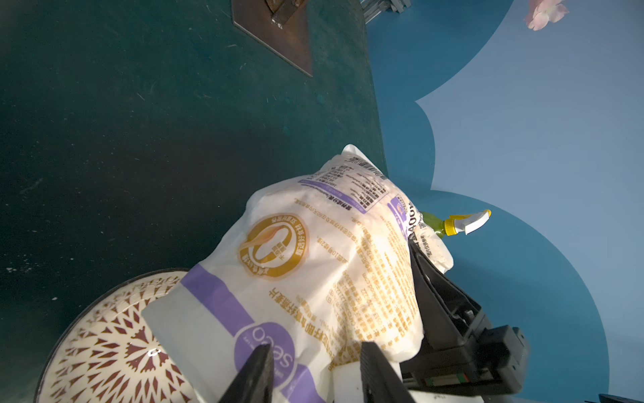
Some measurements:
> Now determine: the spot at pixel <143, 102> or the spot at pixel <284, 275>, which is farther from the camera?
the spot at pixel <143, 102>
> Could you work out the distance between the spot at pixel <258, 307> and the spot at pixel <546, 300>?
approximately 630 millimeters
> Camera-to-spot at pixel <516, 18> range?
approximately 427 millimeters
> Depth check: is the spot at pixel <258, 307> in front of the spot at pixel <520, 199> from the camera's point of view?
yep
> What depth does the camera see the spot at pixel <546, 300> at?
approximately 466 millimeters
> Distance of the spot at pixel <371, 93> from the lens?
approximately 532 millimeters
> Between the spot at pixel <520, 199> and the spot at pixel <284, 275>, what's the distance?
approximately 566 millimeters
